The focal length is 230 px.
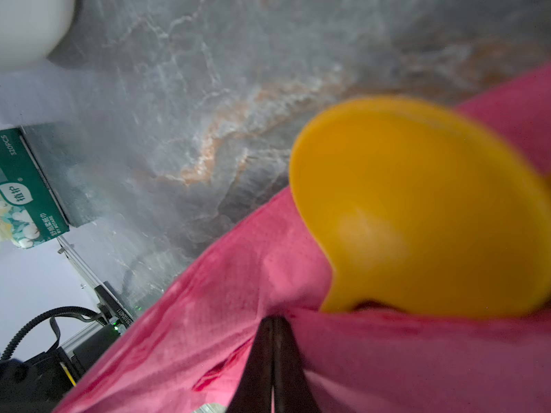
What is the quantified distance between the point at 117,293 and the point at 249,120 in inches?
14.25

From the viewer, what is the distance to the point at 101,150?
143mm

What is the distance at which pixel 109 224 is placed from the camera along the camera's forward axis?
7.95 inches

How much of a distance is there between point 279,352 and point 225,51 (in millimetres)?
84

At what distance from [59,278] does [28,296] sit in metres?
0.055

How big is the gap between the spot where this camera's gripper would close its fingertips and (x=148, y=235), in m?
0.104

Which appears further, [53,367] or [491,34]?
[53,367]

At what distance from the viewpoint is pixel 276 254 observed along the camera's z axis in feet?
0.249

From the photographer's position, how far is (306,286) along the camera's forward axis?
0.073 meters

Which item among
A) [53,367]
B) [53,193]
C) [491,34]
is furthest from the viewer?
[53,193]

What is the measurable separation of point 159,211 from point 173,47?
3.21 inches

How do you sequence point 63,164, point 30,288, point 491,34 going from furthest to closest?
point 30,288, point 63,164, point 491,34

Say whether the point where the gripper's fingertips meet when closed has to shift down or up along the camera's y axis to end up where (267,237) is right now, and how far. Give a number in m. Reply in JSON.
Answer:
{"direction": "up", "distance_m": 0.038}

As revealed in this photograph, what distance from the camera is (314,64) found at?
4.9 centimetres

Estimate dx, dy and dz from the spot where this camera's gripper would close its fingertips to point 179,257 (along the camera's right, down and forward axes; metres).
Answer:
(-0.053, -0.020, 0.040)

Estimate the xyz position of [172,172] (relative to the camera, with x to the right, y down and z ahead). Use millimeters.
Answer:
(-46, -14, 102)

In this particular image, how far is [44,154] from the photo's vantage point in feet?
0.816

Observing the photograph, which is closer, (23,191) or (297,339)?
(297,339)

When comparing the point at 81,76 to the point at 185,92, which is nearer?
the point at 185,92

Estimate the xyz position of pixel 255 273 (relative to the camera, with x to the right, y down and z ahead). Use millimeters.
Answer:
(-7, 23, 85)

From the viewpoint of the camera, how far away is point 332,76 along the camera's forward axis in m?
0.048

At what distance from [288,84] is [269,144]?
16 millimetres

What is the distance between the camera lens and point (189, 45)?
67 mm

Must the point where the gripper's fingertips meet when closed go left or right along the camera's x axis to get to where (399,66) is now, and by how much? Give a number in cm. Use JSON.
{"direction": "right", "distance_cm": 2.5}

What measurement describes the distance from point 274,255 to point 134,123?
87 mm

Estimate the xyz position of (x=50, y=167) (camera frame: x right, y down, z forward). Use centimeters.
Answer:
(-25.4, -4.2, 25.6)

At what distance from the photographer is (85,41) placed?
101 mm
